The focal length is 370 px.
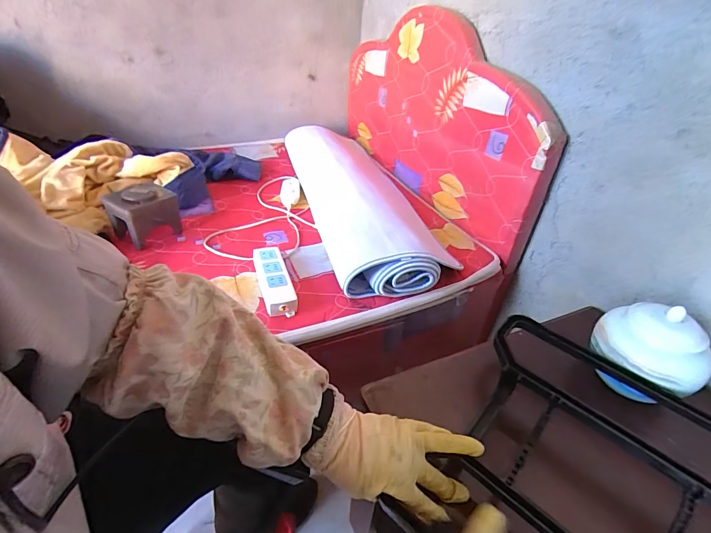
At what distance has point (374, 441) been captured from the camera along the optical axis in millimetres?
369

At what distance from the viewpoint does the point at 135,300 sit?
28.8 centimetres

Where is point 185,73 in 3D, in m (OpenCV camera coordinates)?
(-0.494, -0.559, 1.065)

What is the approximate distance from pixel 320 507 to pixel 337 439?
55.0cm

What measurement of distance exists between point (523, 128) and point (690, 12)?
0.818 feet

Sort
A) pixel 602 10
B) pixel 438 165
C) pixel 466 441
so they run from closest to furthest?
1. pixel 466 441
2. pixel 602 10
3. pixel 438 165

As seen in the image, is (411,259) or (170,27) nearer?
(411,259)

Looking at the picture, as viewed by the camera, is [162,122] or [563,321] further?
[162,122]

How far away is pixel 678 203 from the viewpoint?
21.21 inches

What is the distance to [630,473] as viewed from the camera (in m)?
0.428

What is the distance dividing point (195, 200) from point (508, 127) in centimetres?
74.3

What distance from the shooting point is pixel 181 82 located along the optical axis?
1.082m

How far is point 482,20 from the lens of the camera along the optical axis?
76.9 centimetres

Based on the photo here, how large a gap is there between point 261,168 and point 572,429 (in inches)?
39.04

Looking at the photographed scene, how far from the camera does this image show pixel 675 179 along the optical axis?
53.5 centimetres

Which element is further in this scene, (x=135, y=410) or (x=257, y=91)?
(x=257, y=91)

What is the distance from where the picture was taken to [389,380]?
51.0cm

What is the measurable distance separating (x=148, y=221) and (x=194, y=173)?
17.9cm

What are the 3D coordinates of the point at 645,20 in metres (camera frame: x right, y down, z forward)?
(0.419, -0.355, 0.532)

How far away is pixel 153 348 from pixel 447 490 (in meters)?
0.325

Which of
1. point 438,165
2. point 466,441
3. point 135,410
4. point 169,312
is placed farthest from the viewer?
point 438,165

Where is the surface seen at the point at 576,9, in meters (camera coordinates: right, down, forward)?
(0.371, -0.432, 0.619)

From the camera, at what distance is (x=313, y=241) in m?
0.851
